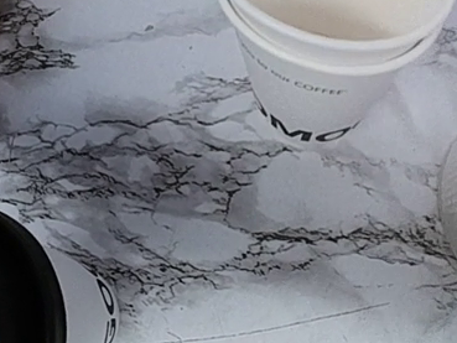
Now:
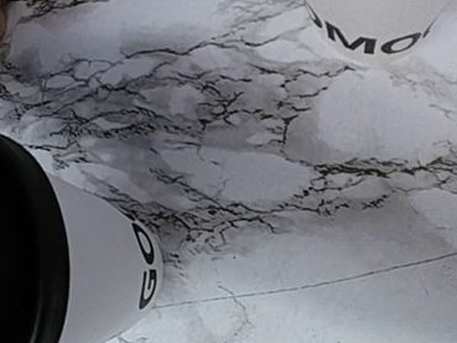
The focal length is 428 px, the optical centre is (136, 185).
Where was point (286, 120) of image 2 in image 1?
[230, 193]
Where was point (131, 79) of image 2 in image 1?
[94, 146]
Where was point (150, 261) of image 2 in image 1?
[111, 312]
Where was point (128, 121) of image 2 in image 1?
[89, 185]
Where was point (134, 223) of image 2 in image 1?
[98, 279]
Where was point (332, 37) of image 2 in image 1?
[274, 125]
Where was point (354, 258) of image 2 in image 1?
[284, 310]
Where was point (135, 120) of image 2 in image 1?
[96, 184]
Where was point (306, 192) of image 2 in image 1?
[244, 255]
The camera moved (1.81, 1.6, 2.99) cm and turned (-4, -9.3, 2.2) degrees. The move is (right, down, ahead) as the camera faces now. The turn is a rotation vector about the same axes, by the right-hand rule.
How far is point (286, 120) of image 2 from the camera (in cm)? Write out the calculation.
Same point in image 1: (230, 193)
Lens distortion: too large to triangulate
Estimated depth ≈ 19.1 cm
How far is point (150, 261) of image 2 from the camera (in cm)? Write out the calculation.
Same point in image 1: (111, 312)
Lens distortion: small
Without the rotation = (111, 312) rotated by (4, 9.3, -2.2) degrees = (185, 280)
Parallax in x = 185 - 150 = 35 px
Pixels from centre = 185 - 136 = 49 px
Depth = (focal length * move right - pixels from centre * move ahead) / parallax = (428 * 1.81 - 49 * 2.99) / 35 = (774.68 - 146.51) / 35 = 628.17 / 35 = 17.9 cm
